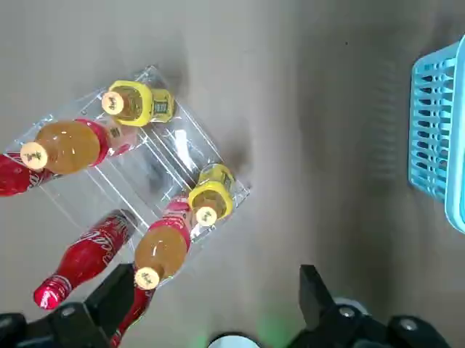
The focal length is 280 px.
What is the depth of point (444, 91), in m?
0.435
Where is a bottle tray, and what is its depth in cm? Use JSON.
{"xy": [168, 156], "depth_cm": 58.3}
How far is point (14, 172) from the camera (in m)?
0.314
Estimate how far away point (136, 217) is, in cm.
45.9
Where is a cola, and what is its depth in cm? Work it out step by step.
Location: (87, 255)
Opposite edges: (71, 245), (98, 274)
Size in the image = √((98 - 71)² + (274 - 245)²) = 40 px
True size ≈ 4.8 cm
Distance from the camera = focal length × true size / size in the image = 280 × 4.8 / 40 = 33.6 cm
